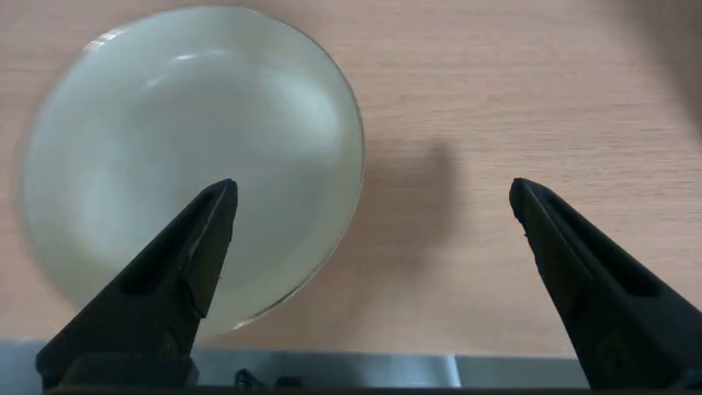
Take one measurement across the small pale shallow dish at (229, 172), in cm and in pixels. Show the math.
Physical size: about 16.5 cm
Edges: (31, 132), (358, 198)
Size in the image = sqrt((358 - 31)^2 + (198 - 132)^2) = 334 px
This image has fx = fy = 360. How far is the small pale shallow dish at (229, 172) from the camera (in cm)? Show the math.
Distance from the camera = focal length * physical size / size in the image = 360 * 16.5 / 334 = 17.8 cm
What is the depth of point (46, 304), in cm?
15.2
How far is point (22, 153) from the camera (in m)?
0.17
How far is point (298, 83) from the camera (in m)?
0.18
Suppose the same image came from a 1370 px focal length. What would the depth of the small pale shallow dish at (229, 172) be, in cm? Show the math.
Distance from the camera = focal length * physical size / size in the image = 1370 * 16.5 / 334 = 67.7 cm
